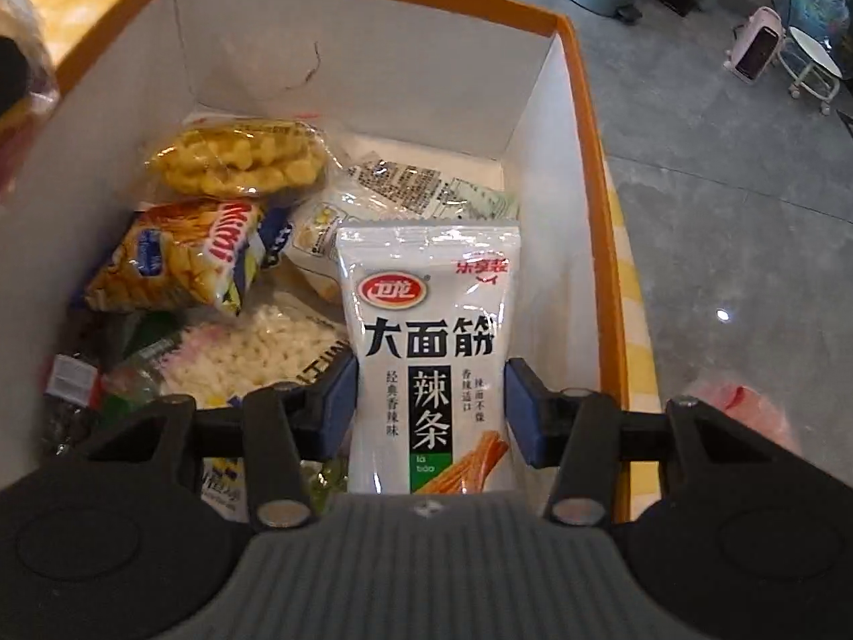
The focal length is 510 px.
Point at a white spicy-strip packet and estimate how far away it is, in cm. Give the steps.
Position in the image: (427, 291)
Edges: (358, 357), (506, 357)
Span in pixels = 506 − 358 = 148 px
Actual span ≈ 3.7 cm
Distance from the camera = focal length × actual span / span in pixels = 510 × 3.7 / 148 = 12.8 cm
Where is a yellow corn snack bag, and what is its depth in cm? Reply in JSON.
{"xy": [196, 252], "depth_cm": 18.2}
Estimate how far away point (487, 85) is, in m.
0.268
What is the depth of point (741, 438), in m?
0.071
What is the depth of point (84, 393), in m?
0.168
